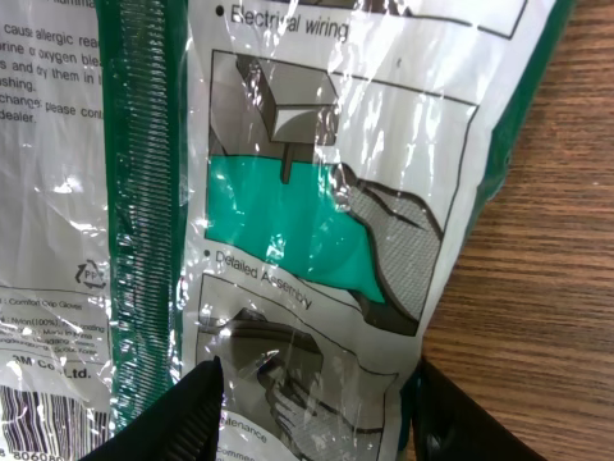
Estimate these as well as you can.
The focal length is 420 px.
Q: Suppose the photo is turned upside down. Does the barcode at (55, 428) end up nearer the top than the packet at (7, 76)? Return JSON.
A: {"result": "yes"}
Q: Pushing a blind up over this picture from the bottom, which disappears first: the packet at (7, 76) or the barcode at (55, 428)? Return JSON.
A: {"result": "the barcode"}
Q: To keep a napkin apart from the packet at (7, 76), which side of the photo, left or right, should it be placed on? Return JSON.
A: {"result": "right"}
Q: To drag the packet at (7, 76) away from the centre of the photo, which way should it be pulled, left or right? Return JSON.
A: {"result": "left"}
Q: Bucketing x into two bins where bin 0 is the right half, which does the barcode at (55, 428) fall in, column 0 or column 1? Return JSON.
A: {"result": "column 1"}
